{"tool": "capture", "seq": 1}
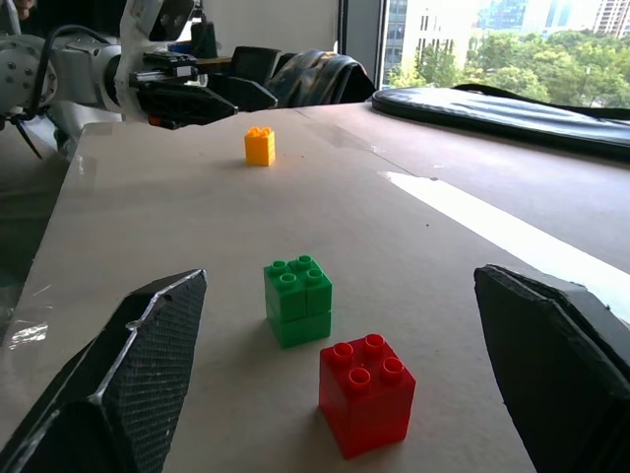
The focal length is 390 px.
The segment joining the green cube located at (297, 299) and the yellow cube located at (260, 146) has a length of 31 centimetres.
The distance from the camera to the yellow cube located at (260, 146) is 48 centimetres.
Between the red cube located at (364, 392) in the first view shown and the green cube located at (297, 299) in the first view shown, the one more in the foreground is the red cube.
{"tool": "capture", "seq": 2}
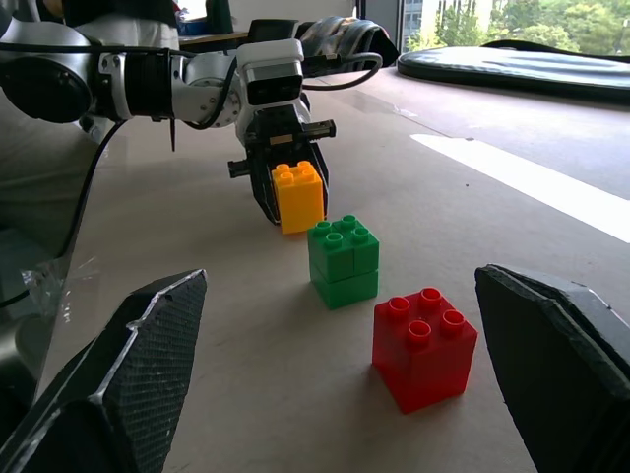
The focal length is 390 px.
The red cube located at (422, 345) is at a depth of 15 centimetres.
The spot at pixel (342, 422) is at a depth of 16 centimetres.
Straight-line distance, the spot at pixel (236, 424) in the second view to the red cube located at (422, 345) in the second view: 9 centimetres.
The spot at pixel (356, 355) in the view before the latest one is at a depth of 17 centimetres.
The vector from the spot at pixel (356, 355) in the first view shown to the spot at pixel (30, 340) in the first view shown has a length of 20 centimetres.
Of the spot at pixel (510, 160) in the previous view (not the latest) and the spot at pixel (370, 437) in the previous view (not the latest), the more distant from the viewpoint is the spot at pixel (510, 160) in the previous view (not the latest).
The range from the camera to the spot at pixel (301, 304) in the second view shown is 23 centimetres.
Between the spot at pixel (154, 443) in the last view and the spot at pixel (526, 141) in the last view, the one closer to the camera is the spot at pixel (154, 443) in the last view.
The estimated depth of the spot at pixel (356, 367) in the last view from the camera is 19 centimetres.
